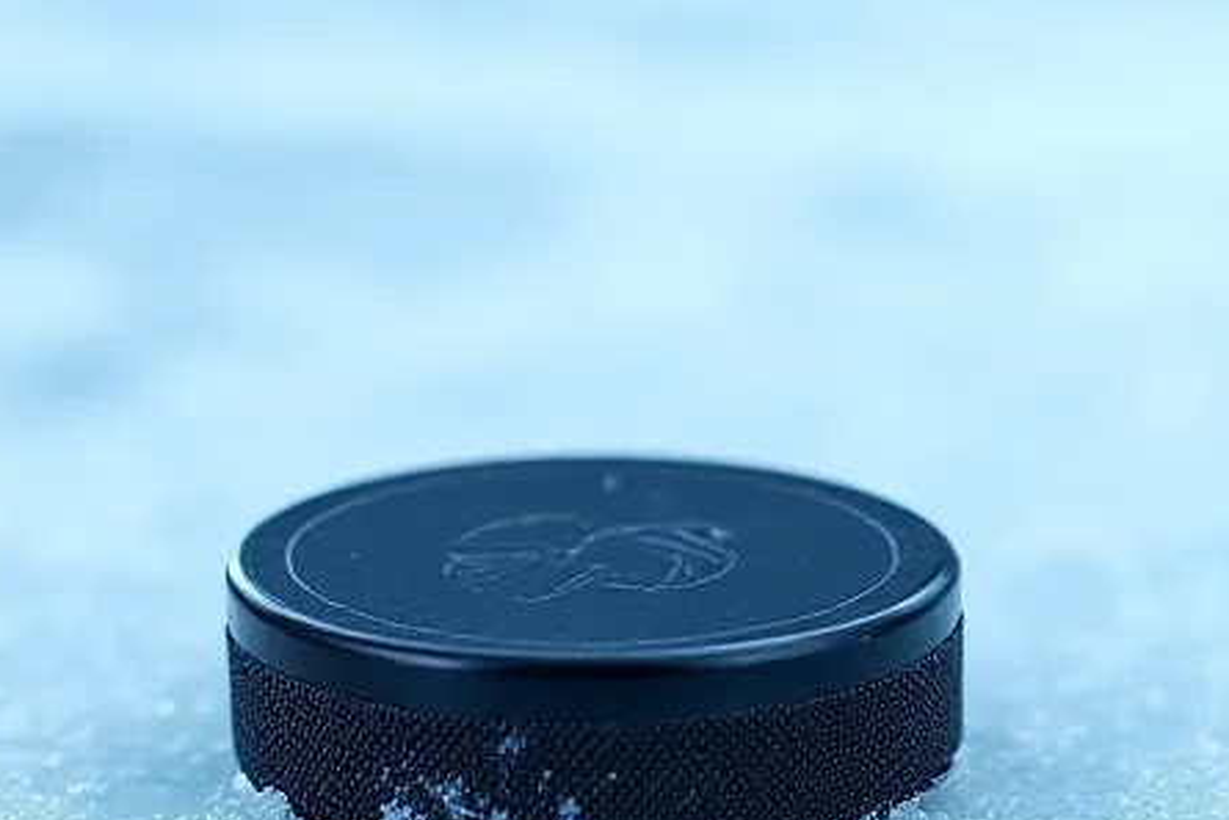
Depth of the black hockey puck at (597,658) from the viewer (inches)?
19.1 inches
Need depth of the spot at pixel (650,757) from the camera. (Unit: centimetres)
49.0 centimetres
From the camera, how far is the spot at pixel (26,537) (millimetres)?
656 millimetres
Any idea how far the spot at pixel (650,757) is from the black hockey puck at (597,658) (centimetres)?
1.3 centimetres
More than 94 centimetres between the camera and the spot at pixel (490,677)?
no
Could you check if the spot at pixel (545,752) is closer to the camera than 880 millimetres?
yes
